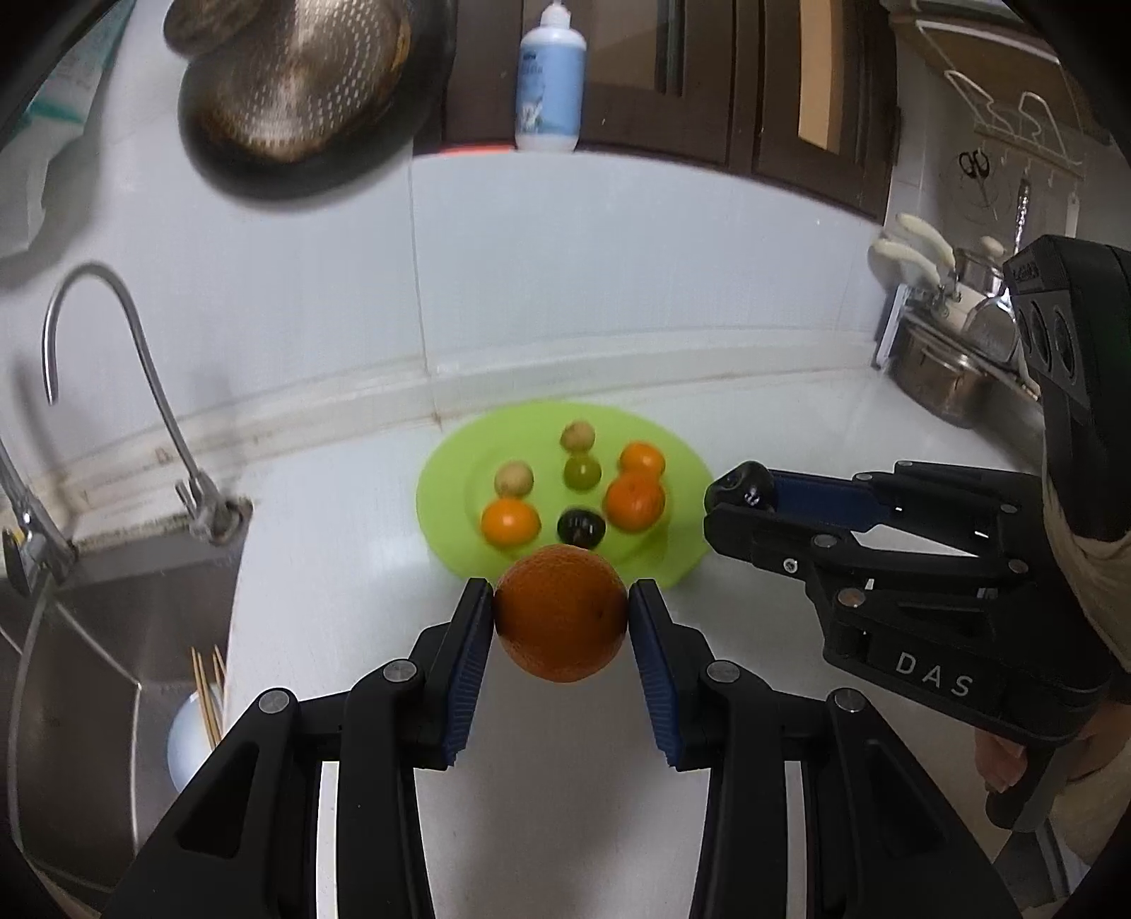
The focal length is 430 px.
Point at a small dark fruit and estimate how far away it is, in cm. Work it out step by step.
Location: (579, 528)
Opposite edges: (559, 521), (604, 533)
Size in pixels = sqrt((604 - 559)**2 + (533 - 521)**2) = 47 px
Real size ~ 3.0 cm
Distance = focal length * real size / size in pixels = 430 * 3.0 / 47 = 27.4 cm
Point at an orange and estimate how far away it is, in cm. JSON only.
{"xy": [559, 601], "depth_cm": 10.7}
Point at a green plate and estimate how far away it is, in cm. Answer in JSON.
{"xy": [457, 480], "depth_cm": 31.6}
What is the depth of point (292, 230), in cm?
26.0
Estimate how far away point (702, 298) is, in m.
0.439
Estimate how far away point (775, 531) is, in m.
0.123
